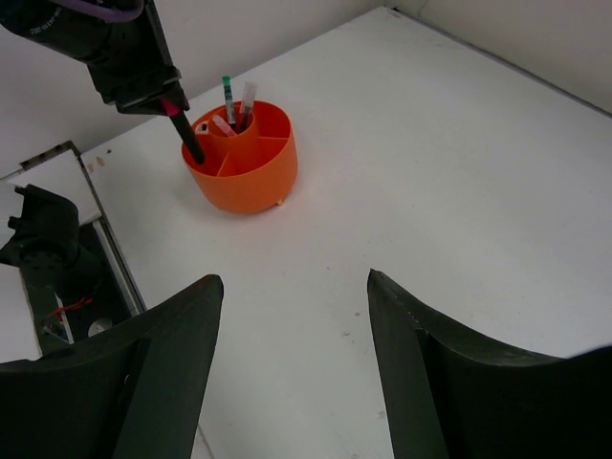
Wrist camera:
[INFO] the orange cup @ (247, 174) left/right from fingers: Left 2.6 in.
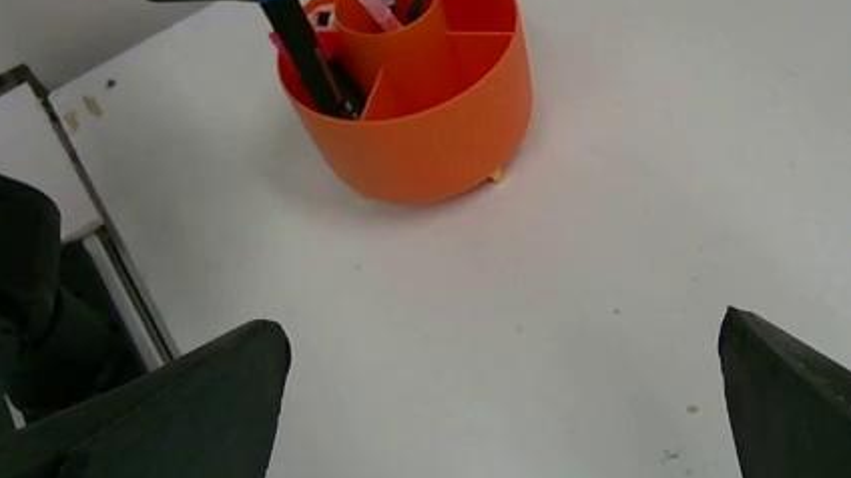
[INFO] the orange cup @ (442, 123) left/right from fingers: Left 1.6 in.
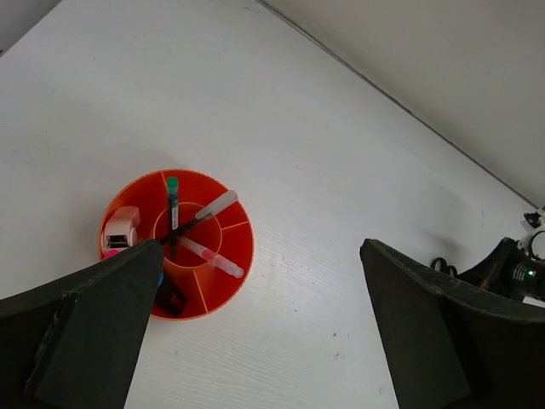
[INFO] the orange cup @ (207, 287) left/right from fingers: Left 2.5 in.
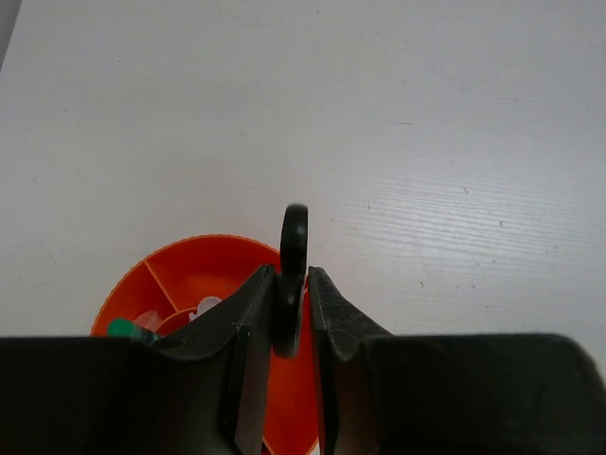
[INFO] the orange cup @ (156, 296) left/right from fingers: Left 3.8 in.
